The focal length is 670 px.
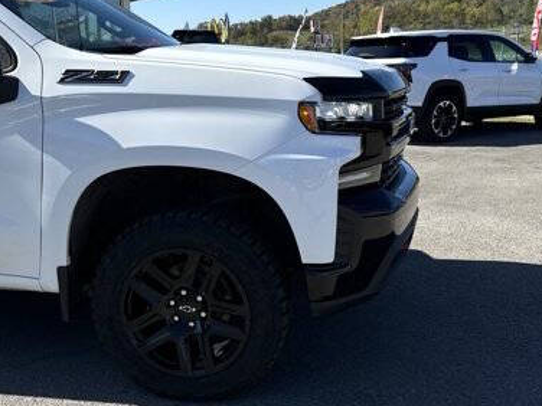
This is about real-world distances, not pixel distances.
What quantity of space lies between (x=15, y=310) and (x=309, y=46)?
16.4m

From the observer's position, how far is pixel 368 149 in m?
2.73

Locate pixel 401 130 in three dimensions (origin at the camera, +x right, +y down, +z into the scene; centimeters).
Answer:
(61, -34, 314)

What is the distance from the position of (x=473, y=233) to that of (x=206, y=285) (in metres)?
3.33

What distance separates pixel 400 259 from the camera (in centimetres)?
300

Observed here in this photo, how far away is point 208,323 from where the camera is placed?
9.37 ft

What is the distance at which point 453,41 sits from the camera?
37.0 ft

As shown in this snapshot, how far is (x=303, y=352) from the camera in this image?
3.42 m

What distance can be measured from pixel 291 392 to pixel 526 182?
5.45 m

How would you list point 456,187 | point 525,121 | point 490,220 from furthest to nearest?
point 525,121 → point 456,187 → point 490,220

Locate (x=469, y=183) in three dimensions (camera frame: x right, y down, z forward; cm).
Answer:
(224, -22, 762)

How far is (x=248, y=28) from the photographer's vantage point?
45.9 meters

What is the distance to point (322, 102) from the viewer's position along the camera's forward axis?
263 centimetres

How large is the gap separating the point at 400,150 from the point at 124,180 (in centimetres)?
127

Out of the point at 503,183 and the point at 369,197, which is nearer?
the point at 369,197

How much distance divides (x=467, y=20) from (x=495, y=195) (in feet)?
206

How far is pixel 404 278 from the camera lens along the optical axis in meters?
4.48

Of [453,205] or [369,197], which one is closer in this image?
[369,197]

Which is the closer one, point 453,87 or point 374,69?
point 374,69

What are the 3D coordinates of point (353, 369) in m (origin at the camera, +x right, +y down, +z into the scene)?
(0.40, 0.79, 3.24)

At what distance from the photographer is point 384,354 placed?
3.39 metres

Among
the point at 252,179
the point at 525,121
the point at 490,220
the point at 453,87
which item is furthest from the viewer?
the point at 525,121

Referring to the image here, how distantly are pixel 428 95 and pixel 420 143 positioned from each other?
81 centimetres
